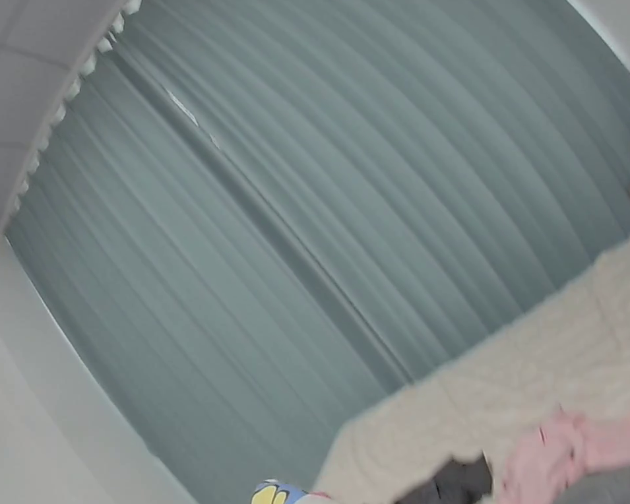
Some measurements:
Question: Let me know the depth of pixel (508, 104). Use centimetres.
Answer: 133.4 centimetres

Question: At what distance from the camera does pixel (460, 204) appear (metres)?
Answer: 1.400 metres

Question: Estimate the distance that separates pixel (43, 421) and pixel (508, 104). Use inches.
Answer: 114.7 inches

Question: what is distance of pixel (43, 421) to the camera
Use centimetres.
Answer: 149.3 centimetres

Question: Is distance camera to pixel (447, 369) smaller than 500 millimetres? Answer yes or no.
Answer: no

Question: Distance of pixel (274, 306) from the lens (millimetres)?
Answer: 1605 millimetres

